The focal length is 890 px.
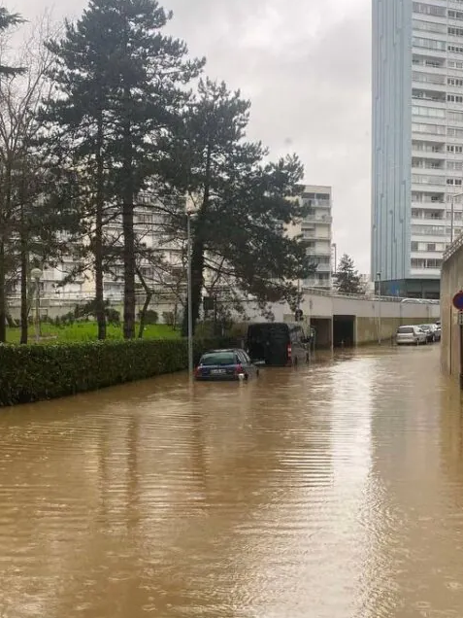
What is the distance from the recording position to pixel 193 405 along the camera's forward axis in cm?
2262

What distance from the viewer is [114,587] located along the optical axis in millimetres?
6576

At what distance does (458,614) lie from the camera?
19.0 feet

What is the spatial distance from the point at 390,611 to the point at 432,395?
749 inches

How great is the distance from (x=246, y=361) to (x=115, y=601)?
27334 mm

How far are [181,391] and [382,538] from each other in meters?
20.2

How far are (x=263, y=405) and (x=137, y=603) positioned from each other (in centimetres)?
1619

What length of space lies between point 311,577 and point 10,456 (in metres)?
7.79

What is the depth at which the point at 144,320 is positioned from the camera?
43256mm

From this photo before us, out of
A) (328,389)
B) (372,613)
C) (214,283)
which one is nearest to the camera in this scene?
(372,613)

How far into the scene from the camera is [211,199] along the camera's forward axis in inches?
1706

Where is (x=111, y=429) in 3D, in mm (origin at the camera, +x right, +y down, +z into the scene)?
(-2323, 2341, 17123)

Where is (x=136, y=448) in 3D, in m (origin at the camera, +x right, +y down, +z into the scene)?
(-1.55, 2.28, 14.42)

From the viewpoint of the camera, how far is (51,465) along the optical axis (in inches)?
491

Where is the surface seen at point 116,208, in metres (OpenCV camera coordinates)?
(-4.59, -4.00, 36.45)

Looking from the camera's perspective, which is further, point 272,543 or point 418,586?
point 272,543

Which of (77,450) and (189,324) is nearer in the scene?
(77,450)

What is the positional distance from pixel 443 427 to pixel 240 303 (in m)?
29.6

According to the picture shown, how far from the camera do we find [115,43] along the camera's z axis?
119 feet

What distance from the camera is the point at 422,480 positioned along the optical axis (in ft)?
36.1

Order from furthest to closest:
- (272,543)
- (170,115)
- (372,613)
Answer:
1. (170,115)
2. (272,543)
3. (372,613)

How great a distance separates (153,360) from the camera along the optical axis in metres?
35.2
